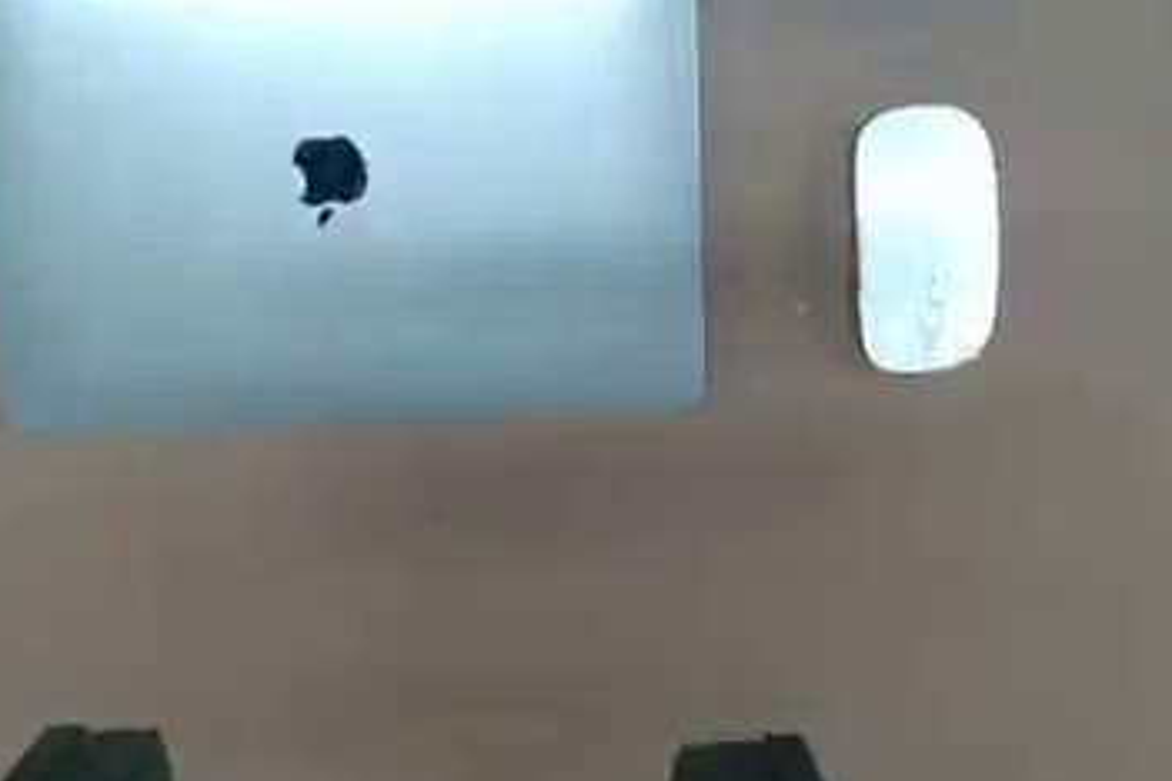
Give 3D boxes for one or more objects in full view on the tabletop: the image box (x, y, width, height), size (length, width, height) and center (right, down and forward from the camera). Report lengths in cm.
- white computer mouse: [851, 103, 151, 271]; [11.1, 6.0, 1.5]; [14.2, -6.3, 54.9] cm

